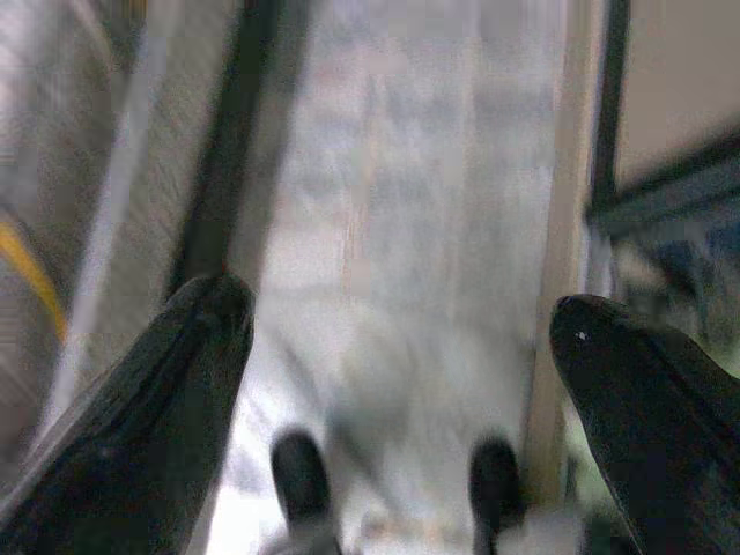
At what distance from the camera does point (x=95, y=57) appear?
284 millimetres.

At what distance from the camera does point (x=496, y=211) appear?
734 millimetres.

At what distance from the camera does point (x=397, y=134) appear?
735 millimetres.

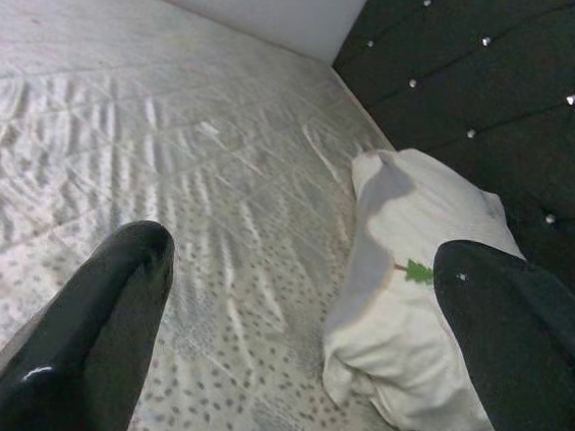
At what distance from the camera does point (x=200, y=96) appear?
852 millimetres.

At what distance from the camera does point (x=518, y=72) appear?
918 millimetres.

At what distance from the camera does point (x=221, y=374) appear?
430 millimetres.

